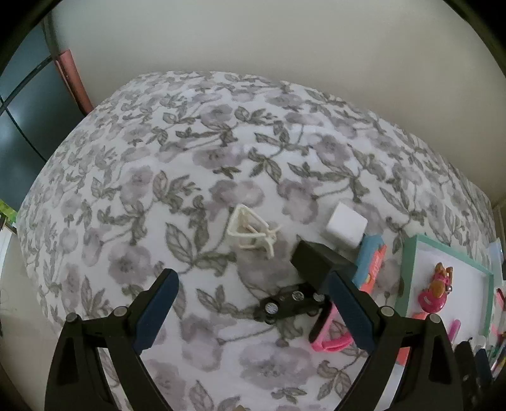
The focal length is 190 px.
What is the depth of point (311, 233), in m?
0.218
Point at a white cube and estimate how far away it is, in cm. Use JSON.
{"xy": [347, 226], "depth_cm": 19.3}
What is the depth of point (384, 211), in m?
0.226
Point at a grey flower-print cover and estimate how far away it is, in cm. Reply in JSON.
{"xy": [138, 194], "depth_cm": 25.0}
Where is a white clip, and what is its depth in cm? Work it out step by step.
Location: (245, 218)
Edge pixels: (229, 219), (273, 244)
Span in pixels = sqrt((273 - 229)**2 + (244 - 219)**2) = 51 px
Physical span ~ 4.7 cm
Depth = focal length * physical span / span in pixels = 190 * 4.7 / 51 = 17.5 cm
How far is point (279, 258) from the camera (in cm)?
20.7
